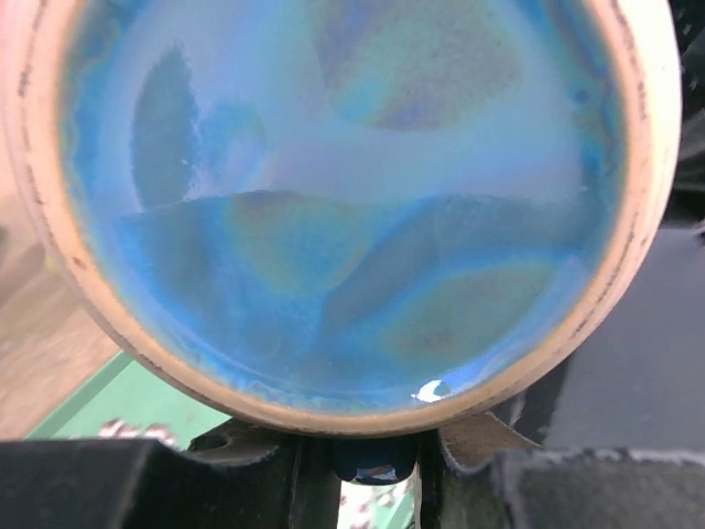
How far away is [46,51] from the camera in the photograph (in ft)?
0.220

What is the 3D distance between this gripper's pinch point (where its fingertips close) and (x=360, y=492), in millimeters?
369

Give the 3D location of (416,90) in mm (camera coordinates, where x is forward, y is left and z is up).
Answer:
(73, -10, 27)

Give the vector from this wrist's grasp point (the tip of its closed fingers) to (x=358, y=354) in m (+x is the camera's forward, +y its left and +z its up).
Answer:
(-0.067, 0.007, 0.010)

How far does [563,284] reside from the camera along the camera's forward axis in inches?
2.89

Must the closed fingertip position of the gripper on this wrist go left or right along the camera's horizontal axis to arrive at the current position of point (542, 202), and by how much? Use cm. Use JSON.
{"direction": "right", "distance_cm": 2.2}

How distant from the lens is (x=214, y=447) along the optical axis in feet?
0.238

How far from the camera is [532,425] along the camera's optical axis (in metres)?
0.543

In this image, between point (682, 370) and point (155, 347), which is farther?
point (682, 370)

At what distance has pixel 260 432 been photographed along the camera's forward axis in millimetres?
81

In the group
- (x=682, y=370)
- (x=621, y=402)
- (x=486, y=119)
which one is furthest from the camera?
(x=682, y=370)

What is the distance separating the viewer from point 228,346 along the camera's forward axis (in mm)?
81

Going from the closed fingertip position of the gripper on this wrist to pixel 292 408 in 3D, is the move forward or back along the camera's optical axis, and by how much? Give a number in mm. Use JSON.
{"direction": "back", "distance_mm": 68}

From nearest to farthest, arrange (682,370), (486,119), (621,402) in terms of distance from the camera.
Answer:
(486,119) → (621,402) → (682,370)

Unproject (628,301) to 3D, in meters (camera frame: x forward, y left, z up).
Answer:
(0.677, -0.420, -0.056)

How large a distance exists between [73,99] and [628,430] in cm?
69.6

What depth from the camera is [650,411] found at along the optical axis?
608mm

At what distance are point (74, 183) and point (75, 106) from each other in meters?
0.011

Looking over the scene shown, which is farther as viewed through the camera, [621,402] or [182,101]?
[621,402]

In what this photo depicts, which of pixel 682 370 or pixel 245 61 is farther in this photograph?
pixel 682 370

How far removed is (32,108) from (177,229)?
24 mm

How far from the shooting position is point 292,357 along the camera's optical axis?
0.267ft

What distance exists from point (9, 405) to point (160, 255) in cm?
42.9

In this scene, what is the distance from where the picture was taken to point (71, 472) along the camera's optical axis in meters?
0.034

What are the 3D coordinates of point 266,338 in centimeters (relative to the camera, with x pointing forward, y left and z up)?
(8.1, 1.4, -1.2)

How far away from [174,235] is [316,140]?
2.8cm
